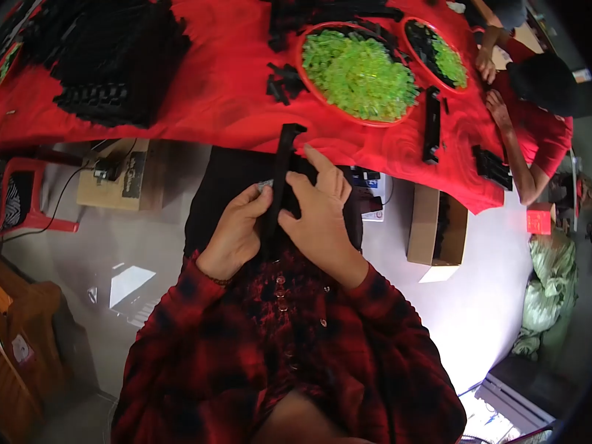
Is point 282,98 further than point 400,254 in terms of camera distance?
No

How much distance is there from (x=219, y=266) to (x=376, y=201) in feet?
2.132

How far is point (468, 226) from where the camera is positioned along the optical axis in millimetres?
869

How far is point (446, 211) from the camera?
0.981 meters

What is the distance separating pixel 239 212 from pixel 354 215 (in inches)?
10.35

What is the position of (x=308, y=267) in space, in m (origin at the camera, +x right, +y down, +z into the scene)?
(0.020, 0.070, 0.350)

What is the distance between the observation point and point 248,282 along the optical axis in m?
0.327

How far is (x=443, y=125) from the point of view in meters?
0.427

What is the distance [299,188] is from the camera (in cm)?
28.3

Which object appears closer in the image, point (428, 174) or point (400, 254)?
point (428, 174)

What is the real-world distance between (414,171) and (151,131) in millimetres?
526

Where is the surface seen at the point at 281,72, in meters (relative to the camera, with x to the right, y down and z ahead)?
(-0.021, -0.275, 0.355)

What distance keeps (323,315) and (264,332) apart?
7.7 cm

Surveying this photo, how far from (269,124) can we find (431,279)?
0.977 m

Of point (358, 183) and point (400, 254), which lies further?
point (400, 254)

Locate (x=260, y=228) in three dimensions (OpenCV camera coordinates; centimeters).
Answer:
(-5.2, 0.9, 33.5)

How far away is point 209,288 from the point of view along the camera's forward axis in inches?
11.14

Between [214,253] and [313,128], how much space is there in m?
0.254

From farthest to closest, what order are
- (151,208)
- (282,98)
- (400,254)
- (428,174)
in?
(400,254) → (151,208) → (428,174) → (282,98)

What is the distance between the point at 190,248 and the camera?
44.8 centimetres

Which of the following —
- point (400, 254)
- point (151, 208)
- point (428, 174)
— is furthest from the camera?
point (400, 254)

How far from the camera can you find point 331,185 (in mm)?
280

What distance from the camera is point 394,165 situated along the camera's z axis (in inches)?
16.24
